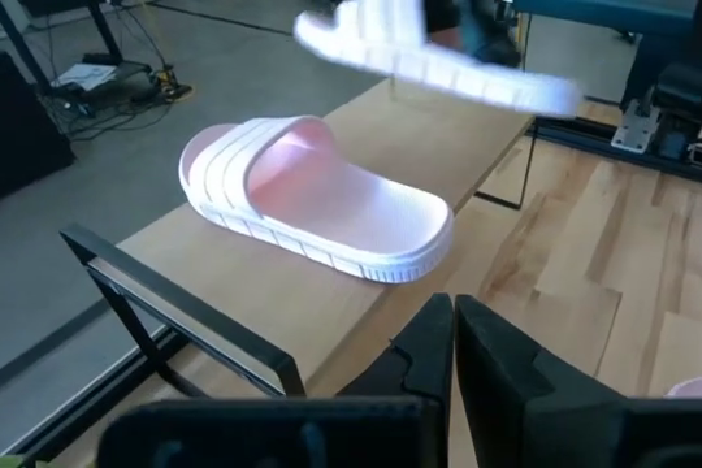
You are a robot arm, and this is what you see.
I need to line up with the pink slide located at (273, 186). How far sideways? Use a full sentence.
The arm's lateral step to align the jaws with the pink slide located at (273, 186) is 119 mm left.
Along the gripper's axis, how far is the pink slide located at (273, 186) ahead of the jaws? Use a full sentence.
Along the tool axis, the pink slide located at (273, 186) sits beyond the tool tip by 219 mm.
